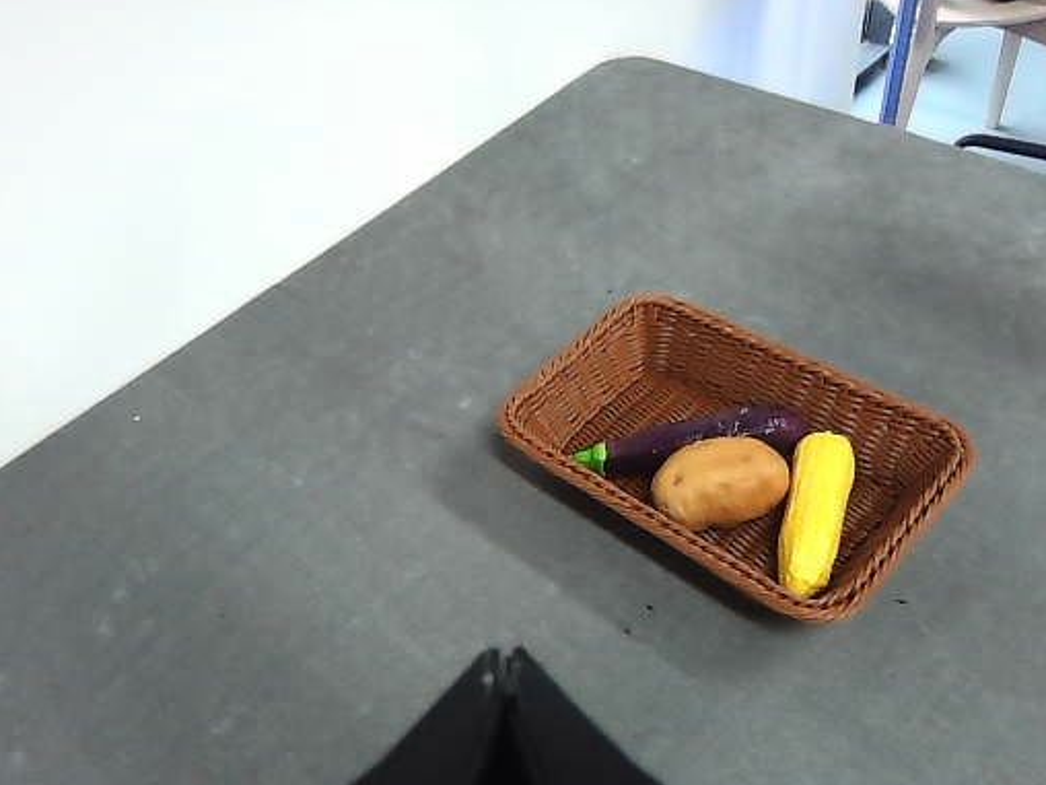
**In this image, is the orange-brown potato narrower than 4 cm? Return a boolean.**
false

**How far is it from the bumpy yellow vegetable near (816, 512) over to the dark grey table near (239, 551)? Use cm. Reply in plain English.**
The bumpy yellow vegetable and the dark grey table are 42.6 cm apart.

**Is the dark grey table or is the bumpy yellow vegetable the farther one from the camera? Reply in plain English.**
Of the dark grey table and the bumpy yellow vegetable, the more remote from the camera is the dark grey table.

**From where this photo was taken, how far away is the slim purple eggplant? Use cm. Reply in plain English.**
The depth of the slim purple eggplant is 68.5 cm.

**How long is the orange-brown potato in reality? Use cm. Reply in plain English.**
In the real world, the longest dimension of the orange-brown potato is about 9.6 cm.

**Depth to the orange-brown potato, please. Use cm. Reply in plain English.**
In this image, the depth of the orange-brown potato is roughly 63.8 cm.

